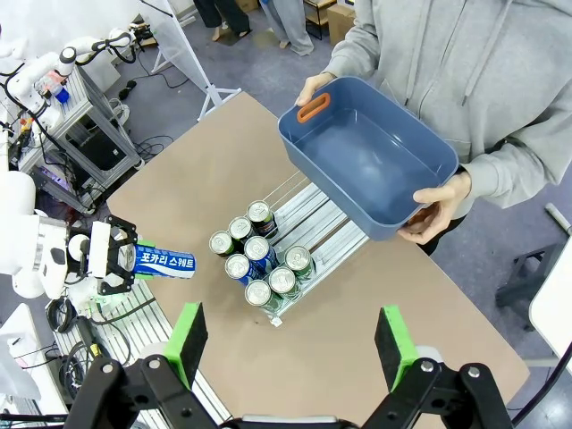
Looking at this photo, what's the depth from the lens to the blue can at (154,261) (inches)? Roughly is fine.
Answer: ~21 inches
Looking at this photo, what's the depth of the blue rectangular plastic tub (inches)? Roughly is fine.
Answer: ~24 inches
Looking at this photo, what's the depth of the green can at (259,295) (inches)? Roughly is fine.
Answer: ~24 inches
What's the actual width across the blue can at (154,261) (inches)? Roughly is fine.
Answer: ~2 inches
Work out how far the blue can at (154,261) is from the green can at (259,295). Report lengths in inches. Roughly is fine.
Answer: ~8 inches
